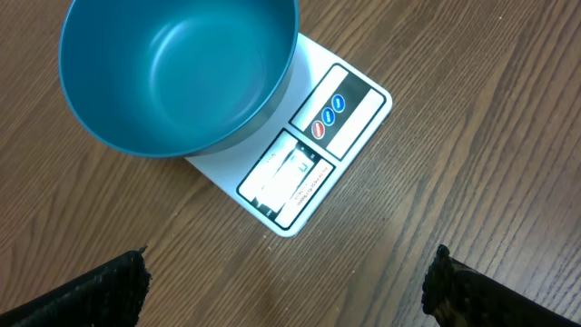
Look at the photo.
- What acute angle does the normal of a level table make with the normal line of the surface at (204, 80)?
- 5 degrees
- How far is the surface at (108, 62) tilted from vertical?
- 11 degrees
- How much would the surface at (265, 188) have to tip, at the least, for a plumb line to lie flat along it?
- 83 degrees
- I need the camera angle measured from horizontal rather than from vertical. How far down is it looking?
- 76 degrees
